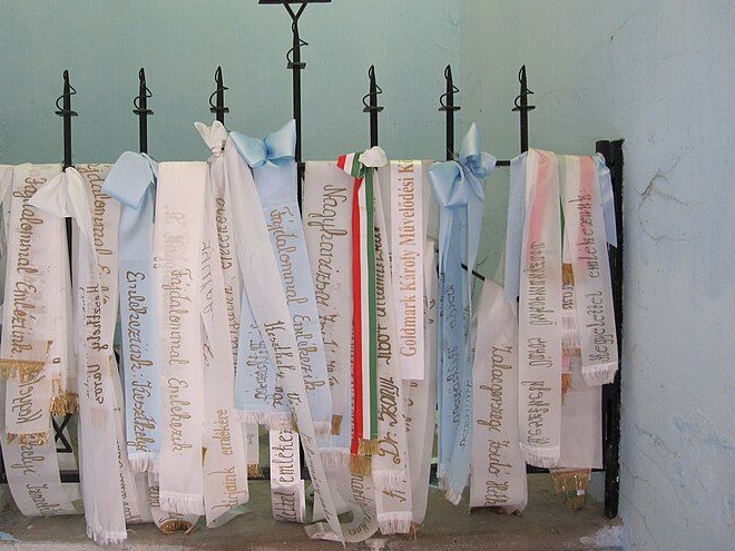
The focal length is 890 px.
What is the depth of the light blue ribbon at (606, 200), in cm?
225.6
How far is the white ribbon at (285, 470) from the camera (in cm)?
235.0
